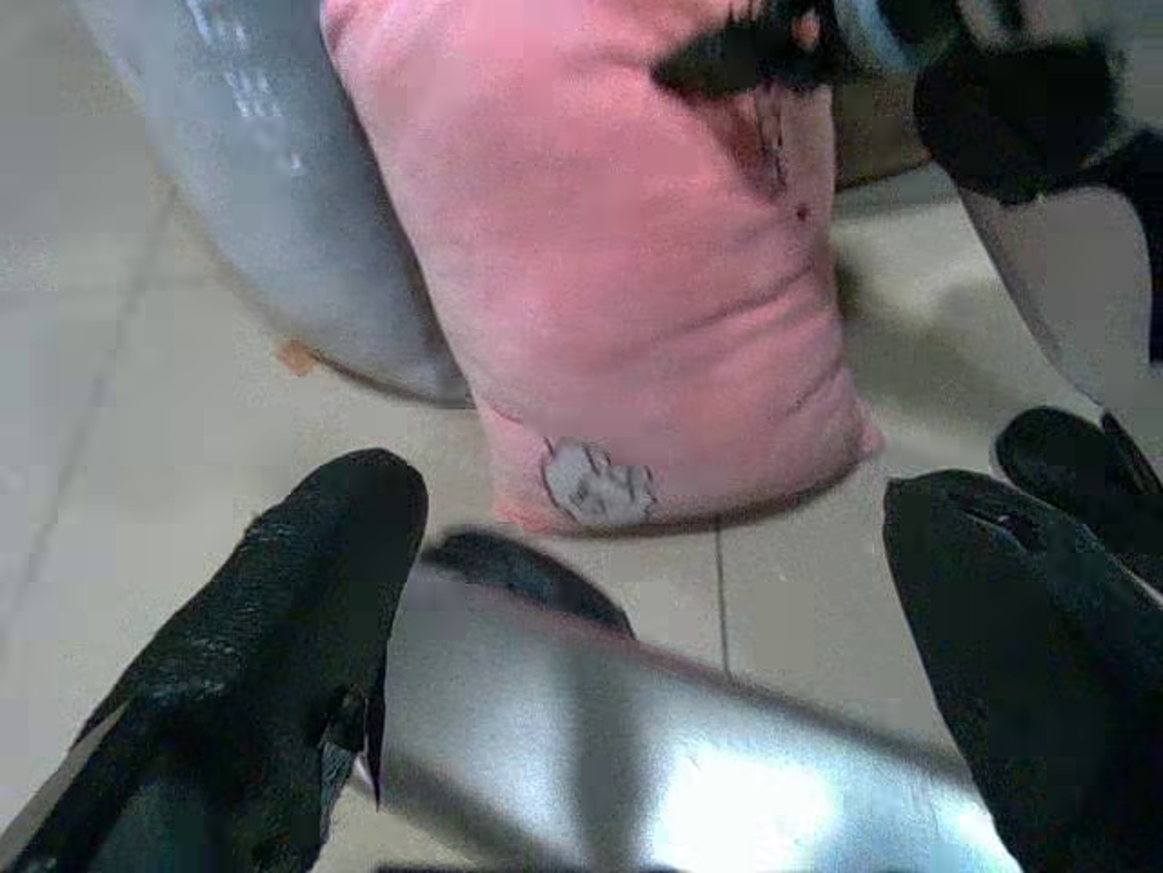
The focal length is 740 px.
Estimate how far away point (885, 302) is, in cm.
60.1
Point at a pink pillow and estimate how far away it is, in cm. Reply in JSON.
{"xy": [620, 237], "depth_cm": 38.1}
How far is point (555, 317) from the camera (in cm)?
41.3
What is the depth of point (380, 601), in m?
0.081
